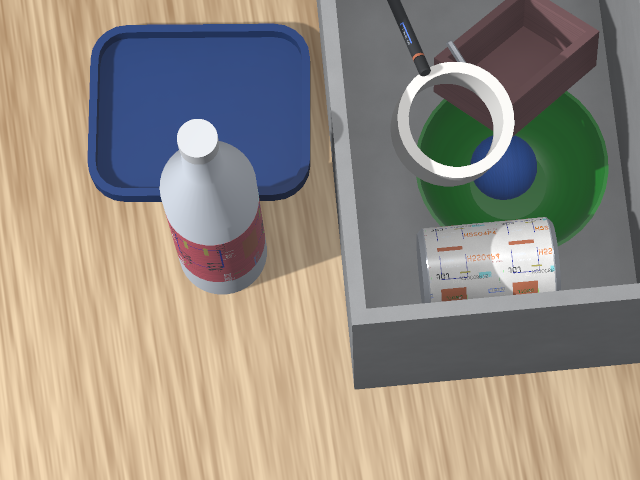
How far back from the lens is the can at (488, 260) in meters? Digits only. 1.83
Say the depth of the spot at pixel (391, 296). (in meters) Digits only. 1.95
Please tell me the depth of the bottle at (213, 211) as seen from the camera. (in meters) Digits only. 1.76
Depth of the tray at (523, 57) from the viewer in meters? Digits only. 1.96
